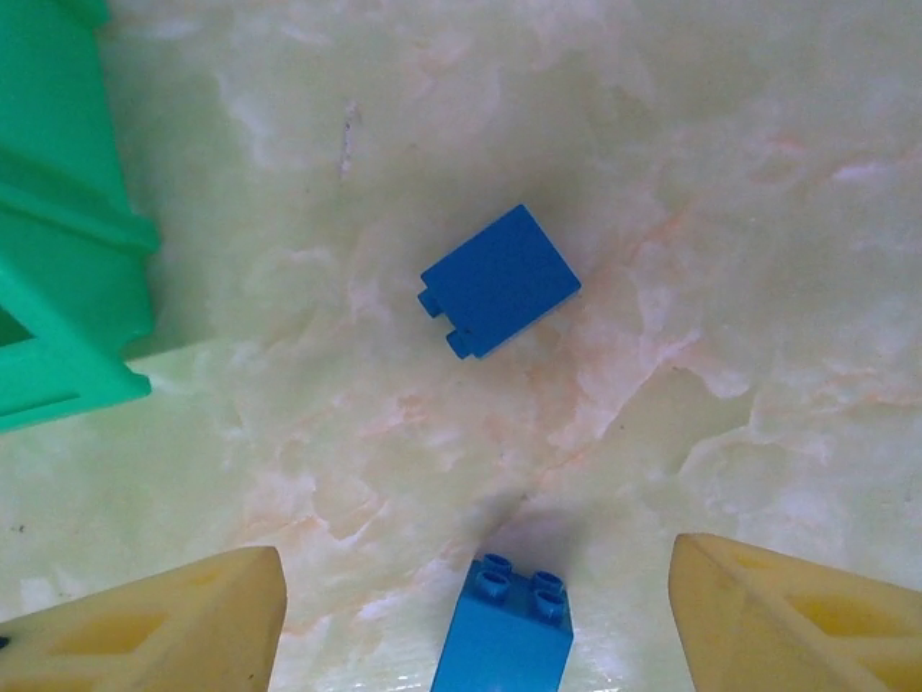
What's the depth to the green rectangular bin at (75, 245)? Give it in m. 0.160 meters
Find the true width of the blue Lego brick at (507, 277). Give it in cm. 3.8 centimeters
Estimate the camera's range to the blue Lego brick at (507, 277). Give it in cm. 17.0 centimeters
